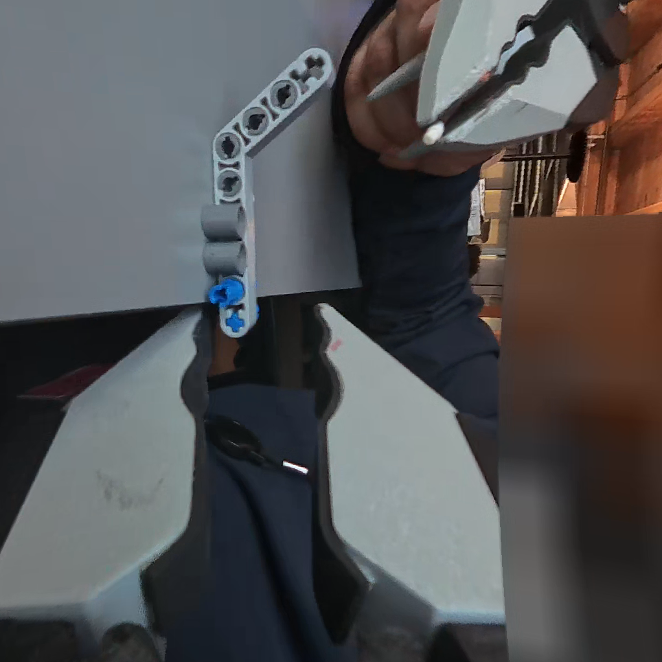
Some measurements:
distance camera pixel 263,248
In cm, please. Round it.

about 17cm

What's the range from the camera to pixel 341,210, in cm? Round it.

about 34cm

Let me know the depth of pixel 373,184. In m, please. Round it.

about 0.37m

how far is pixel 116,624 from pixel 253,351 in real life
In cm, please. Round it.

about 43cm

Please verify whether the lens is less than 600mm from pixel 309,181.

yep

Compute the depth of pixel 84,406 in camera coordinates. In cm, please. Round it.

about 9cm

